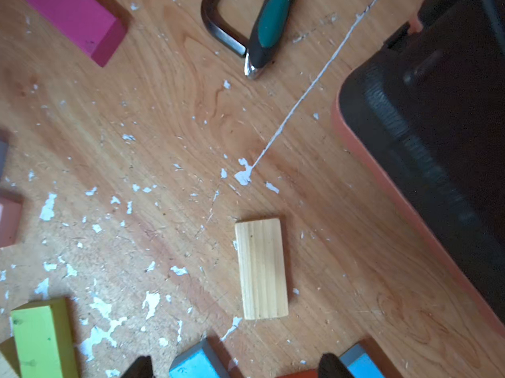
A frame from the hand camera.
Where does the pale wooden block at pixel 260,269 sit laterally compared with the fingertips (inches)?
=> My estimate is 0.5in to the right.
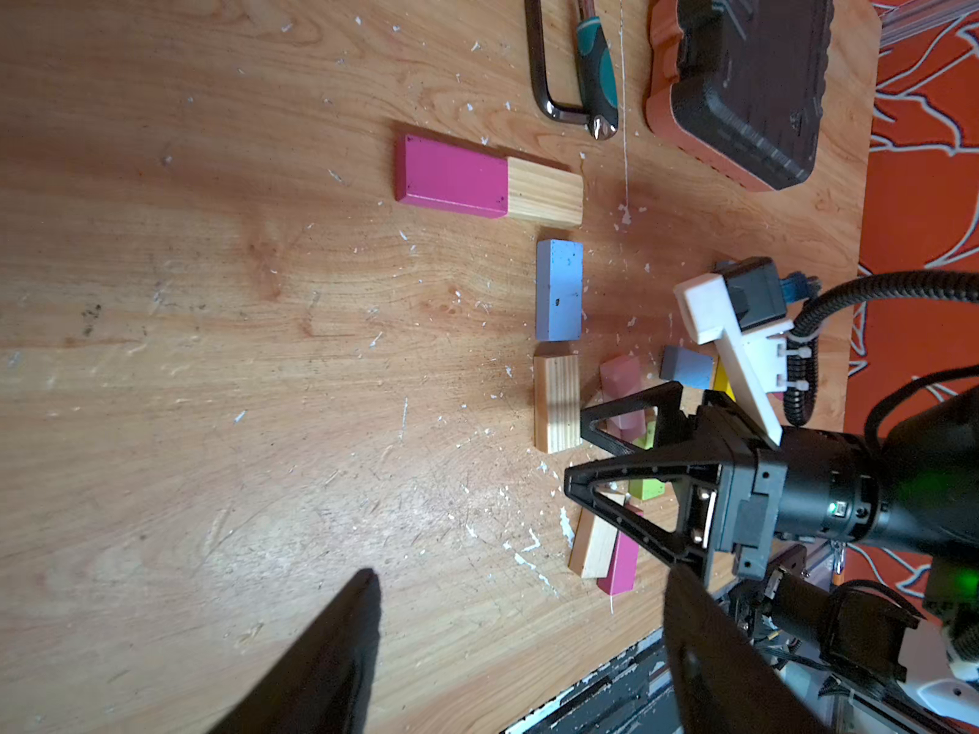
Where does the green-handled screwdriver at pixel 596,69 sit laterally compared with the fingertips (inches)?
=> My estimate is 1.9in to the right.
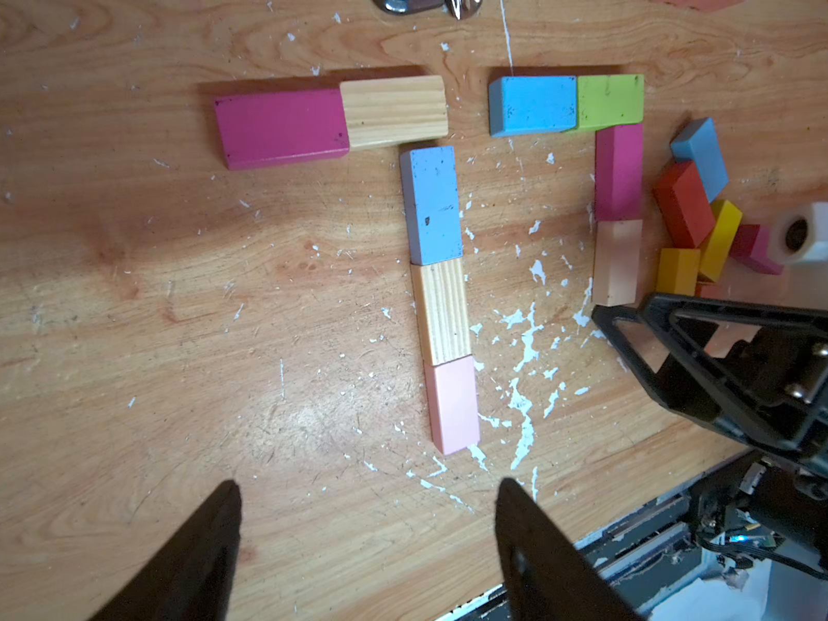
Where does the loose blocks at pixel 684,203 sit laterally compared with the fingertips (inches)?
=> My estimate is 9.7in to the right.
